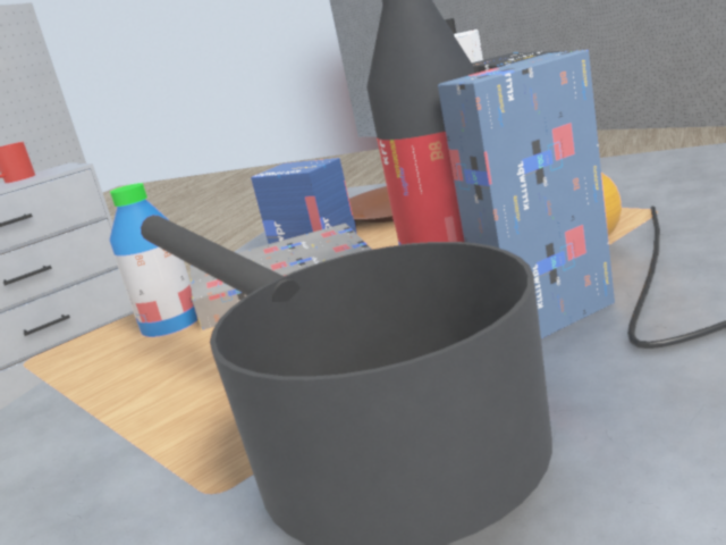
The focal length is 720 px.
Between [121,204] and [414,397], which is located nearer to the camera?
[414,397]

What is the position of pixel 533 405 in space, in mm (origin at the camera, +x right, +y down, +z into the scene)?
(82, 64, 347)

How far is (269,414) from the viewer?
0.32 meters

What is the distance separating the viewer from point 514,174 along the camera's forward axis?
0.46 metres

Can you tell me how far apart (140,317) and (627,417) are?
17.53 inches

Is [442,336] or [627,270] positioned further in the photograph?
[627,270]

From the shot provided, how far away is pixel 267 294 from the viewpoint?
0.43m

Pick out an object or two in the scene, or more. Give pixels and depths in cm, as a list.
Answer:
- pot (391,424): 30.7 cm
- bottle (149,268): 64.5 cm
- box (534,177): 47.1 cm

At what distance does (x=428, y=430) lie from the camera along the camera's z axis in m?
0.31

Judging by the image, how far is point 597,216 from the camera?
505 mm

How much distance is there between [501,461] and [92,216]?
1.84 metres

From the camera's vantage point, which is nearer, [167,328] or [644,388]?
[644,388]

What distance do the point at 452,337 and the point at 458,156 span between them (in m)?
0.12

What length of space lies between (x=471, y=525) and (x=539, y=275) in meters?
0.21

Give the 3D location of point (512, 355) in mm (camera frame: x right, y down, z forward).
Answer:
(67, 38, 326)

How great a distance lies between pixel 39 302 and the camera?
1.91 m

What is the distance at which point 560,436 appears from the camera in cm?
39.1

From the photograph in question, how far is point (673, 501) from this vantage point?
1.072 ft
